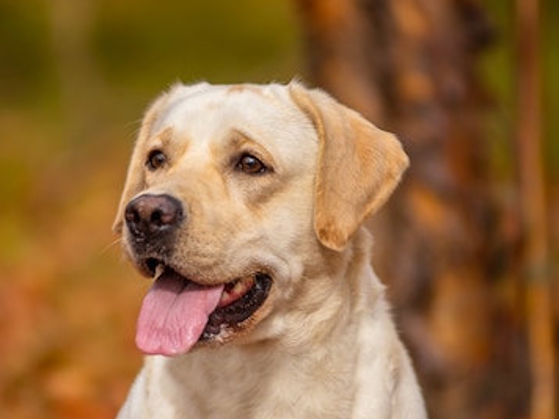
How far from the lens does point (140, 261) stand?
3356mm

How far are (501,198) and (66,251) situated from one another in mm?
4097

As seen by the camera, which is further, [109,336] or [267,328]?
[109,336]

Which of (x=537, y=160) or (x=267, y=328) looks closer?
(x=267, y=328)

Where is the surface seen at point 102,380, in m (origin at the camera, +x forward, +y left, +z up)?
(7.02, 0.97, -0.94)

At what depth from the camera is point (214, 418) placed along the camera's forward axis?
3482mm

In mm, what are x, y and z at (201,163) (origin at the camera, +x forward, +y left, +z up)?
(3478, 210, 123)

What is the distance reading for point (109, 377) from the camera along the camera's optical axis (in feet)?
23.3

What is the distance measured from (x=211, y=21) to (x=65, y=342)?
5.09 metres

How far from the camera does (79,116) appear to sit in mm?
11156

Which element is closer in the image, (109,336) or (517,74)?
(517,74)

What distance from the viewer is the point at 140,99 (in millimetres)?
11430

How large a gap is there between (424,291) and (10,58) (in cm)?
692

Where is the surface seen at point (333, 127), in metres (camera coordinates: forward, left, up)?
(3.54, -0.15, 0.22)

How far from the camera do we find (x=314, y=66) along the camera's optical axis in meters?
5.54

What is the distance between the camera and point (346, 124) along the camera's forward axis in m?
3.58

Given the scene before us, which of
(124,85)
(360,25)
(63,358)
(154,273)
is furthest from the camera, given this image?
(124,85)

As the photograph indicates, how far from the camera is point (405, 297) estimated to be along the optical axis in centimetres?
543

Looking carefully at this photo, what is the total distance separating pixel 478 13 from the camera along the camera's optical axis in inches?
222

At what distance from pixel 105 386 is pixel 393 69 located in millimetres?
2583

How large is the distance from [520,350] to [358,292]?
237cm

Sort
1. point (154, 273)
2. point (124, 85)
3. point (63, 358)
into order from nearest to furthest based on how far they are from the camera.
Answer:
point (154, 273)
point (63, 358)
point (124, 85)

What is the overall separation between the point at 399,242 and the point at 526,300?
0.72m
